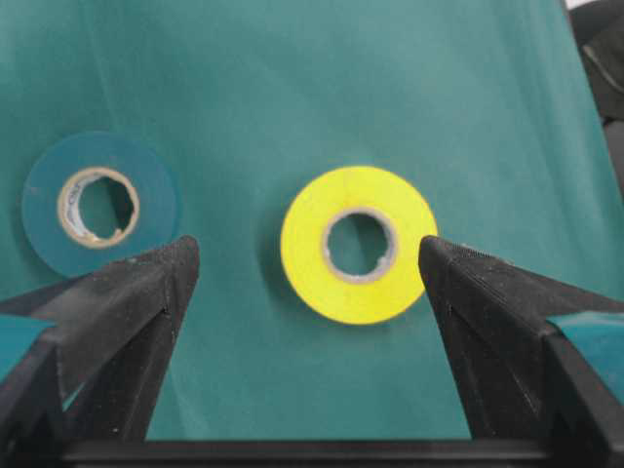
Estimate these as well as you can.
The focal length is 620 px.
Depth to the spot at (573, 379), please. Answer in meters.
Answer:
Around 0.089 m
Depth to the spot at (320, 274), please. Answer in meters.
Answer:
Around 0.299 m
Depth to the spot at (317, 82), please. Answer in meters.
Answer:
Around 0.316 m
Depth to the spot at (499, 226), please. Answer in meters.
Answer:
Around 0.318 m
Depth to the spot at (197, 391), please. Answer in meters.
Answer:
Around 0.316 m
